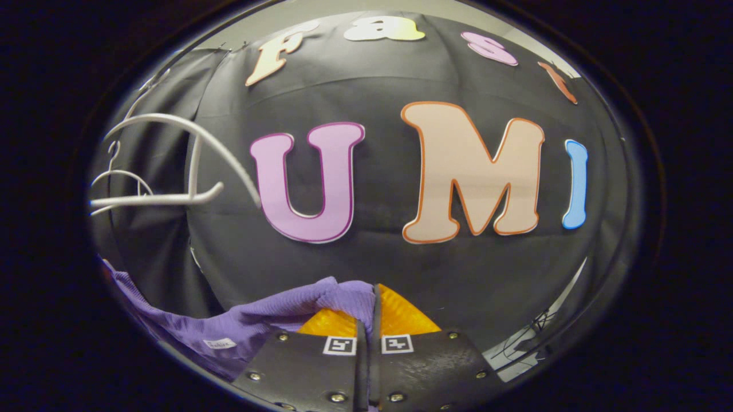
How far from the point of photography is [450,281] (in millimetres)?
363

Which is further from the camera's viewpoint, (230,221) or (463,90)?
(230,221)

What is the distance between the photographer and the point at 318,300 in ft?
0.337

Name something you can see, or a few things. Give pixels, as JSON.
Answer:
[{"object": "purple garment", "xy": [229, 332]}, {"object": "bare white hanger", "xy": [172, 197]}]

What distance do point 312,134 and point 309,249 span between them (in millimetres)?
288

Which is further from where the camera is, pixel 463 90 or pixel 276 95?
pixel 276 95

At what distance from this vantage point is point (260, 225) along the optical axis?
0.391 meters

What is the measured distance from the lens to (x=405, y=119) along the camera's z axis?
0.919ft

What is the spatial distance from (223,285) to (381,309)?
24.35 inches

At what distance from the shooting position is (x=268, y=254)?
1.295 feet

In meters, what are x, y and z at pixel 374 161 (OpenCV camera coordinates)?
(0.014, -0.107, 0.342)

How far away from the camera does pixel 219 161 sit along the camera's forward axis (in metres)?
0.382

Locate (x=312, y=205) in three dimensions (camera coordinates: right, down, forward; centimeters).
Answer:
(-11.9, -1.3, 38.1)

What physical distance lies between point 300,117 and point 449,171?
0.344m

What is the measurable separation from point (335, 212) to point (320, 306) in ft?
0.929

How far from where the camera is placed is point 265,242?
393 millimetres

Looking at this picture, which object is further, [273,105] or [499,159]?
[273,105]

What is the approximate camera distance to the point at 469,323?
14.59 inches
